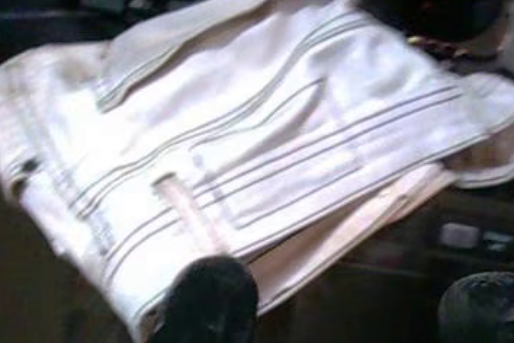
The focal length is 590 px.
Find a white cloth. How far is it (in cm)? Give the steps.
Position in the image: (259, 109)
Edges: (32, 217), (461, 77)
Span in the image = sqrt((461 - 32)^2 + (217 - 77)^2) = 451 px
Actual span: about 20.8 cm
Depth = focal length * actual span / span in the image = 590 * 20.8 / 451 = 27.2 cm
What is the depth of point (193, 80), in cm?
26.2
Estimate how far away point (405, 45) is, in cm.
28.3
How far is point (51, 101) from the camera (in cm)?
26.5
